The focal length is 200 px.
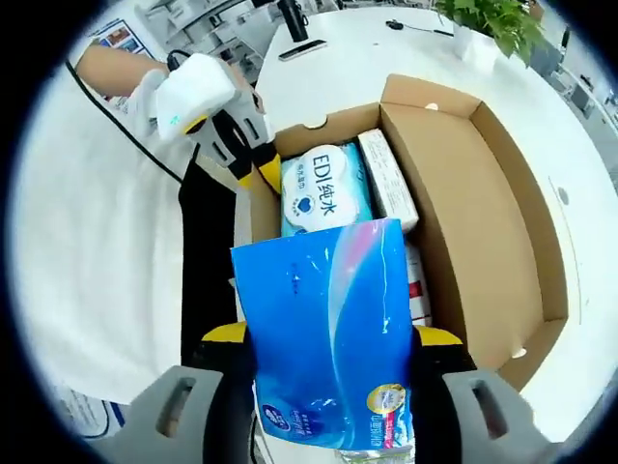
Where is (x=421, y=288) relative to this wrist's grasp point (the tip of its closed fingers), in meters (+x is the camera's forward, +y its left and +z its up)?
(0.049, -0.084, 0.005)

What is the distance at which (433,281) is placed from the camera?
0.534 ft

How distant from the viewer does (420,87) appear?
165 millimetres

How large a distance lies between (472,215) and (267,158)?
0.211 meters

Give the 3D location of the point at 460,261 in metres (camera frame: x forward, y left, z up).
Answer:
(0.128, -0.103, -0.019)

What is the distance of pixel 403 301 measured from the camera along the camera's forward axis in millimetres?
80

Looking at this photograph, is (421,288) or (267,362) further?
(421,288)

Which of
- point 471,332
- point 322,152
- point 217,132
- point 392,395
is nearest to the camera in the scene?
point 392,395

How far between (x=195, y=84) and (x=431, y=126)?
233 millimetres

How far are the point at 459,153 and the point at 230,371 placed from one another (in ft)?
0.831

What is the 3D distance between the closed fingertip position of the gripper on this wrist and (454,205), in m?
0.129

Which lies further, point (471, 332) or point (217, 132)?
point (217, 132)

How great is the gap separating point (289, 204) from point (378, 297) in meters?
0.151

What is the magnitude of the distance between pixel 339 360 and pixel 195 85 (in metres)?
0.207

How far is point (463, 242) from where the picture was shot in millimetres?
134

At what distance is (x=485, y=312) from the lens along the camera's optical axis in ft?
0.377

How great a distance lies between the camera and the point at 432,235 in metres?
0.151

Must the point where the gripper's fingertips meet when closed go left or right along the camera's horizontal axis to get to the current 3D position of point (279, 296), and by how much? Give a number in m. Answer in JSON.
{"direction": "left", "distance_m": 0.031}

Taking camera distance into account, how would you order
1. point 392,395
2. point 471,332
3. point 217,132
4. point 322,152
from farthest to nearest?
point 322,152
point 217,132
point 471,332
point 392,395

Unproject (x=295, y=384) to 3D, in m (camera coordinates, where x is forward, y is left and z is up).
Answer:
(0.078, 0.013, -0.071)

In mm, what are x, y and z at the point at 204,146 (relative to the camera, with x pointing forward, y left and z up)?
(184, 133, 101)

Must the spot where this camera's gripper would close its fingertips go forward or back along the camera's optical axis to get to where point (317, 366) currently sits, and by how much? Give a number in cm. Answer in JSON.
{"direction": "back", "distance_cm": 4.9}

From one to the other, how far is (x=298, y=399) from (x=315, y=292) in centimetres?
5.7

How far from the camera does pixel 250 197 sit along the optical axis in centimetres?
18.8

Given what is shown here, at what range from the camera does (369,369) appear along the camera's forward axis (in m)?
0.075

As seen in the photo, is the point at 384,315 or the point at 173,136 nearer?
the point at 384,315

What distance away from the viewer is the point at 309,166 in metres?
0.216
